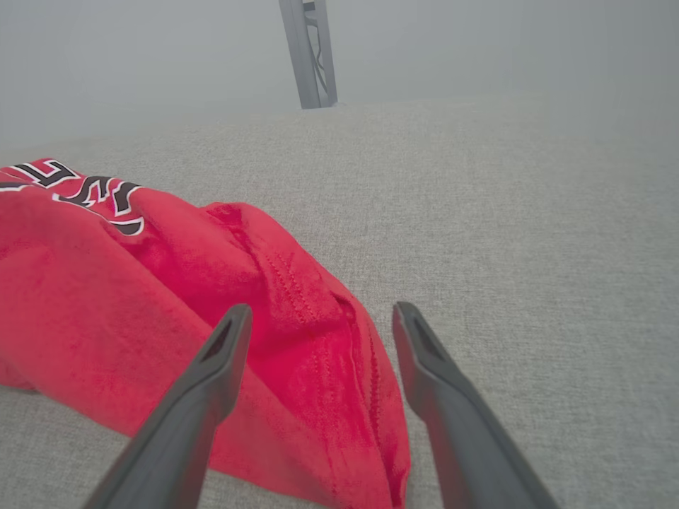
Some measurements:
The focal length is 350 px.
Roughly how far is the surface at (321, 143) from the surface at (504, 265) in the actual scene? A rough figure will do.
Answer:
about 7 inches
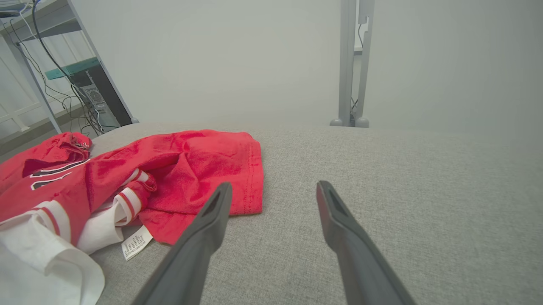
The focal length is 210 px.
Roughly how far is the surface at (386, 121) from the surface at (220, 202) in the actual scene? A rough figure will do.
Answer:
about 26 inches
